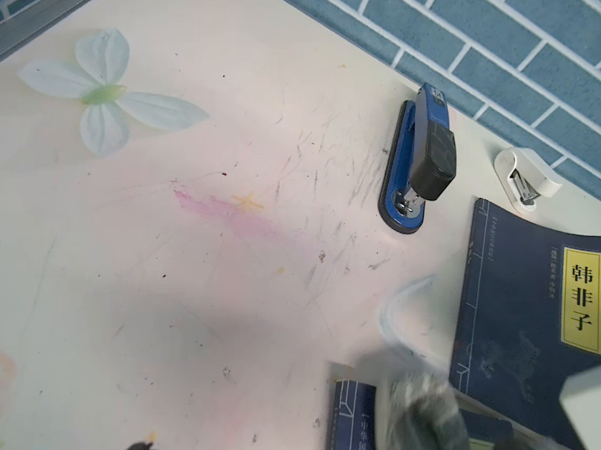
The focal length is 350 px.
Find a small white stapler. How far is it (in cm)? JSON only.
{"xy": [527, 176], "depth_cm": 35.2}
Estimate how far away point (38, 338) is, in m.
0.179
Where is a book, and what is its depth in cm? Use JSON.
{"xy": [538, 329], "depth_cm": 28.2}
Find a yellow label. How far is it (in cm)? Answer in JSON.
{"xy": [583, 264], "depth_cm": 31.2}
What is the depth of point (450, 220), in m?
0.324
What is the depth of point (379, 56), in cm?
43.4
